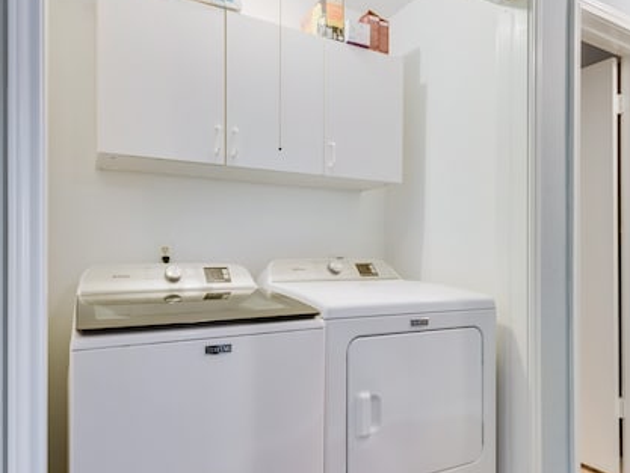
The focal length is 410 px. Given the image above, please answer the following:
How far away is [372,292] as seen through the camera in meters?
1.71

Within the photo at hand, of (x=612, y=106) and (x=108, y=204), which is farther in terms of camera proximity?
(x=612, y=106)

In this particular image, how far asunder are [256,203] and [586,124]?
188cm

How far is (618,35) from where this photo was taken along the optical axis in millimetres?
2069

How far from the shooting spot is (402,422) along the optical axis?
1456mm

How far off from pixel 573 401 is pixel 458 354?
571mm

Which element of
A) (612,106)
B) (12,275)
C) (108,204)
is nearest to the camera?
(12,275)

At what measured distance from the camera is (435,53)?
2.18m

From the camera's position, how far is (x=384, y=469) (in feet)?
4.64

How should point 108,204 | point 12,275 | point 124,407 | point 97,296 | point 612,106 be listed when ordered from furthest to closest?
point 612,106 > point 108,204 > point 97,296 > point 124,407 > point 12,275

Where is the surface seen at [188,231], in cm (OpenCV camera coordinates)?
(-62, -2, 189)

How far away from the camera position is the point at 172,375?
1.10 m

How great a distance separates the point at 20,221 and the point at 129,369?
532 mm

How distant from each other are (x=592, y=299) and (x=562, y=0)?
4.91ft

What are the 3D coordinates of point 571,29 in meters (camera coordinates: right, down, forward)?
(1.03, -0.84, 1.81)

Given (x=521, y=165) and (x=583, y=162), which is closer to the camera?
(x=521, y=165)

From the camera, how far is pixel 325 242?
2.29m

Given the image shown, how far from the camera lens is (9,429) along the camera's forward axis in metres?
0.66

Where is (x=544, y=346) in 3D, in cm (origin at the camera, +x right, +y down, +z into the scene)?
(90, 44, 170)

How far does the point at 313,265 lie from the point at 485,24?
51.9 inches

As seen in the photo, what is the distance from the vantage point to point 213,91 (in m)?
1.64

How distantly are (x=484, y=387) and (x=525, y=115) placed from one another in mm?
1070

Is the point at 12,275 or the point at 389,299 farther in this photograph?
the point at 389,299
